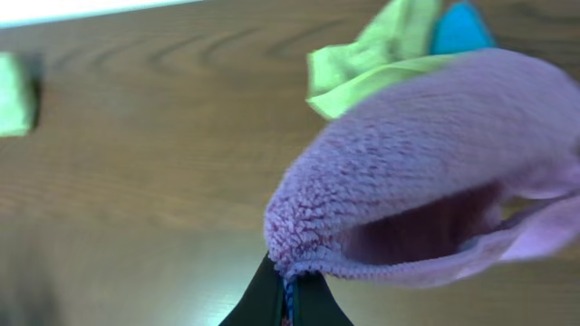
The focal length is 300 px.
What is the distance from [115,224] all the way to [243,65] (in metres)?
0.290

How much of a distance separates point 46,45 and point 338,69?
545 millimetres

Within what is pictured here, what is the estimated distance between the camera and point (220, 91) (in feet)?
1.373

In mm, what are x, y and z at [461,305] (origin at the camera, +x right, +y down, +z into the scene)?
(174, 144, 291)

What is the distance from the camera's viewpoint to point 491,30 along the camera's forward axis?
1.121ft

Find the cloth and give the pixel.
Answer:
(426, 172)

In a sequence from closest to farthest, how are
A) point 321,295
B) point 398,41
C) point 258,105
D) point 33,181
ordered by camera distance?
point 321,295, point 398,41, point 258,105, point 33,181

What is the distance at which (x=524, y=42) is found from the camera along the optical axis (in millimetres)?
329

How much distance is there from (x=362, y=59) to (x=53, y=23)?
0.586 m

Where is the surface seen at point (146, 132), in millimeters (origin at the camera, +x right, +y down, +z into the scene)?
(-210, -43, 436)

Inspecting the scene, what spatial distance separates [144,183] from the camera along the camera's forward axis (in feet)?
1.369

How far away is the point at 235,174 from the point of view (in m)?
0.385

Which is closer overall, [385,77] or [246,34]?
[385,77]

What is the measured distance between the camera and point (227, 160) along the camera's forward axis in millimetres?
391

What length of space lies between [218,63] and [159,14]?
159 mm

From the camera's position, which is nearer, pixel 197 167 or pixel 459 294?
pixel 459 294

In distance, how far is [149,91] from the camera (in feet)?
1.484

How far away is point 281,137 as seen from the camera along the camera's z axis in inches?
14.95
